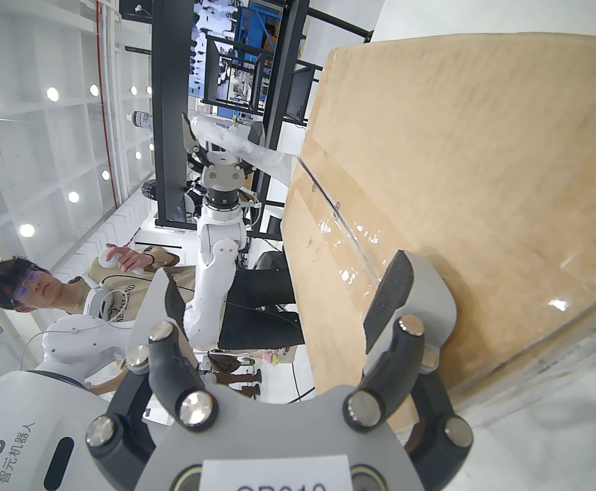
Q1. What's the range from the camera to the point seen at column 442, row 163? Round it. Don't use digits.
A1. ten centimetres

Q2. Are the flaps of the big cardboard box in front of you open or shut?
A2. Shut

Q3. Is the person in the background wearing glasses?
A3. Yes, the person is wearing glasses.

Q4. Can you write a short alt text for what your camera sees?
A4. A robot gripper reaches towards a cardboard box while another robot arm and a person in glasses are seen in a bright indoor space.

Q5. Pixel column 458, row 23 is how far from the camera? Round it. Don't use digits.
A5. twenty-six centimetres

